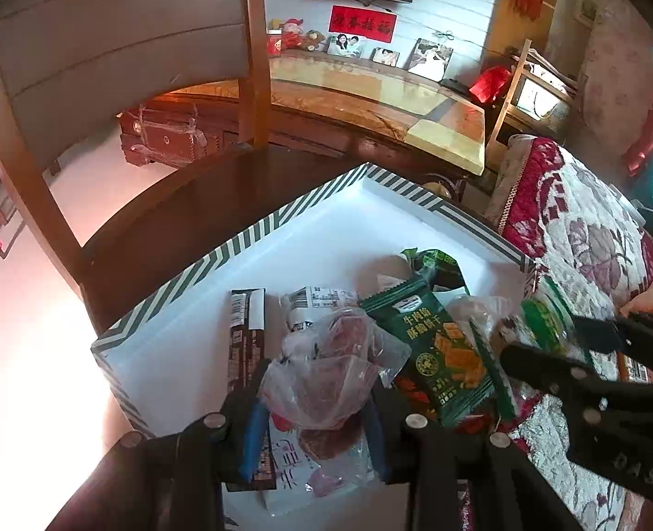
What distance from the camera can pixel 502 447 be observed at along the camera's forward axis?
5.8 centimetres

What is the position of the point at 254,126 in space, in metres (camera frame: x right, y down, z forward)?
(-0.101, -0.206, 0.372)

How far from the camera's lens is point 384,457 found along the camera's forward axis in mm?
64

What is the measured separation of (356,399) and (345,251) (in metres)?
0.17

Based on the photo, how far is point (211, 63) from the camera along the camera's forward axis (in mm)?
265

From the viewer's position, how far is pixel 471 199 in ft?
3.60

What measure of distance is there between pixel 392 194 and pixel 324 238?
10.8 cm

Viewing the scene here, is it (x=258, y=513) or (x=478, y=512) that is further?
(x=258, y=513)

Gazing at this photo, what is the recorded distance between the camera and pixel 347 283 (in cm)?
23.3

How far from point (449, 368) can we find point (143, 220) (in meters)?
0.31

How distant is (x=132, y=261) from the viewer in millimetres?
225

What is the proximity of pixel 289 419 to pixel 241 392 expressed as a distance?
0.063 feet

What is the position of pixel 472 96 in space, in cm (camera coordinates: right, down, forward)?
(80.3, -94.5, 122.0)

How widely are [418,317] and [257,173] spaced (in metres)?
0.27

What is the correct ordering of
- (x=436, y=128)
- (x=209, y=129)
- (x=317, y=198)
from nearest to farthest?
(x=317, y=198)
(x=436, y=128)
(x=209, y=129)

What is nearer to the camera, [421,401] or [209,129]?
[421,401]

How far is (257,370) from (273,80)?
0.82m

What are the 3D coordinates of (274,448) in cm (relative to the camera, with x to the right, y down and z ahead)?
(-2.7, 9.6, 12.7)

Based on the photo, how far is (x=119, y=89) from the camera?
186 mm

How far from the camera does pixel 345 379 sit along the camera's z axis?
10.0 centimetres

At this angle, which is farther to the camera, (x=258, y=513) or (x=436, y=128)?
(x=436, y=128)

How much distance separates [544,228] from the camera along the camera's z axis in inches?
15.68

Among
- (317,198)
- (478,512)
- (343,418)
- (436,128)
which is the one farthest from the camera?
(436,128)
